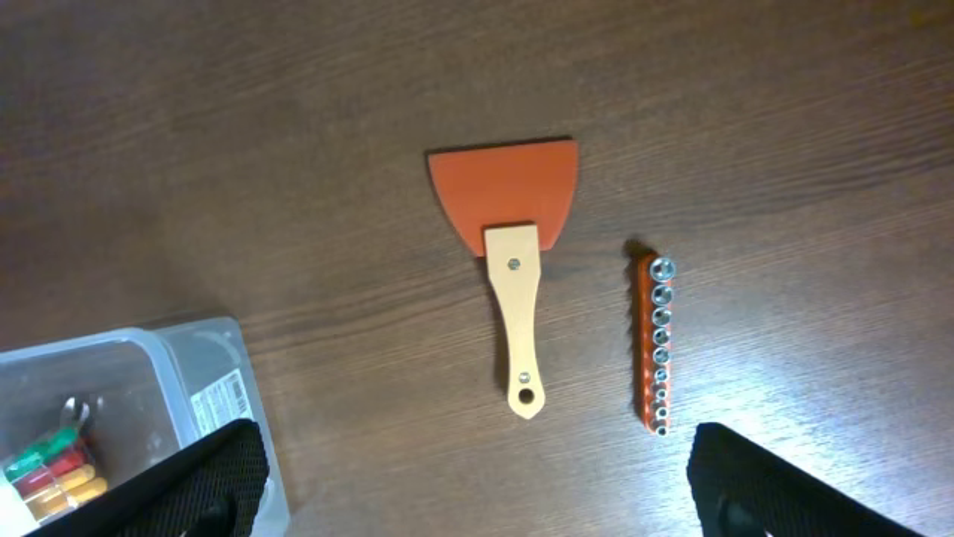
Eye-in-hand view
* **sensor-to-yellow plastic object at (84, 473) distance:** 13.1 inches.
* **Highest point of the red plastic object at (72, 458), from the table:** 1.7 inches.
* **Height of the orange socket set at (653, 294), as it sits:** 0.8 inches.
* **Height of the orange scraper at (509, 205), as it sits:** 0.7 inches.
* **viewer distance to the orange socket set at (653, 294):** 12.2 inches.
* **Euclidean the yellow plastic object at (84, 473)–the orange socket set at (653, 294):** 16.0 inches.
